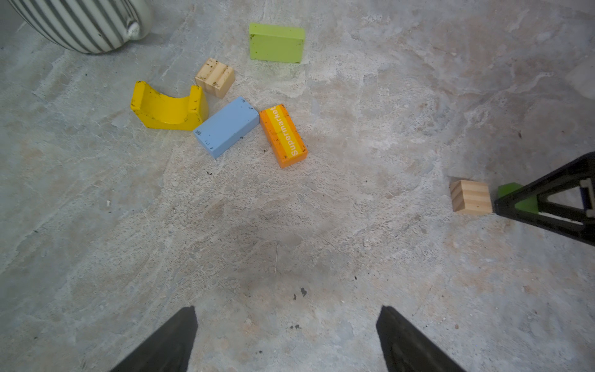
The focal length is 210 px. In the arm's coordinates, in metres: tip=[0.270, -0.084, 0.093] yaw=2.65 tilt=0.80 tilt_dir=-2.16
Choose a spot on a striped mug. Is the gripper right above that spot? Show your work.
Striped mug: pixel (84, 22)
Spot straight below the gripper: (273, 298)
Error right in the picture ≈ -0.177 m
Error up in the picture ≈ 0.217 m
Picture right, in the arm's axes = (cos(yaw), sin(yaw)) = (cos(2.65), sin(2.65)) = (-0.882, 0.472)
Picture up, in the arm's axes = (-sin(yaw), cos(yaw)) = (-0.472, -0.882)
Move = error right * picture right + error up * picture up = -0.177 * (-0.882, 0.472) + 0.217 * (-0.472, -0.882) = (0.054, -0.275) m
Target = tip + move = (0.270, -0.084) + (0.054, -0.275) = (0.324, -0.359) m
Distance to move = sqrt(0.054^2 + (-0.275)^2) = 0.280 m
Lined up (within 0.02 m)? 0.280 >= 0.02, so no
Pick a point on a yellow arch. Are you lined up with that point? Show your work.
Yellow arch: pixel (167, 108)
Spot straight below the gripper: (273, 298)
Error right in the picture ≈ -0.109 m
Error up in the picture ≈ 0.164 m
Picture right, in the arm's axes = (cos(yaw), sin(yaw)) = (cos(2.65), sin(2.65)) = (-0.882, 0.472)
Picture up, in the arm's axes = (-sin(yaw), cos(yaw)) = (-0.472, -0.882)
Move = error right * picture right + error up * picture up = -0.109 * (-0.882, 0.472) + 0.164 * (-0.472, -0.882) = (0.019, -0.196) m
Target = tip + move = (0.270, -0.084) + (0.019, -0.196) = (0.289, -0.280) m
Distance to move = sqrt(0.019^2 + (-0.196)^2) = 0.197 m
Lined up (within 0.02 m)? 0.197 >= 0.02, so no
